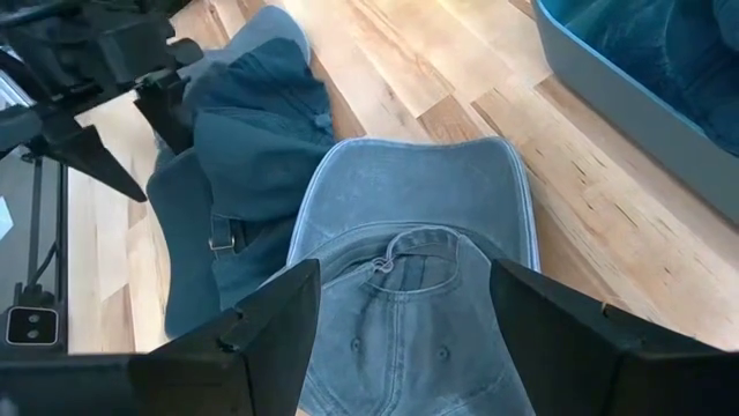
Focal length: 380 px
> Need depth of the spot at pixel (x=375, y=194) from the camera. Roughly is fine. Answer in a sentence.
The camera sees the spot at pixel (x=375, y=194) at a depth of 29 cm.
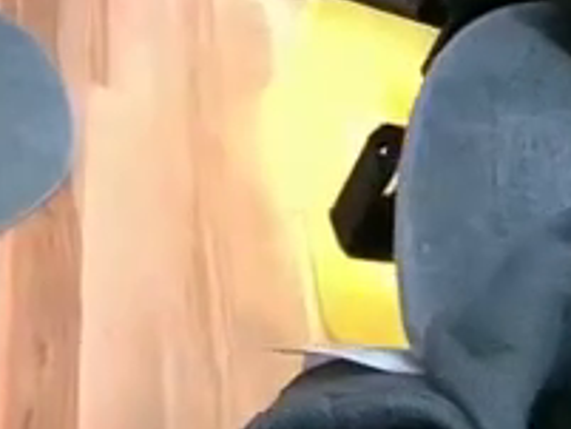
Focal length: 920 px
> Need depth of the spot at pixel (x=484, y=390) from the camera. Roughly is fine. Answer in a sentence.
The camera sees the spot at pixel (x=484, y=390) at a depth of 9 cm.
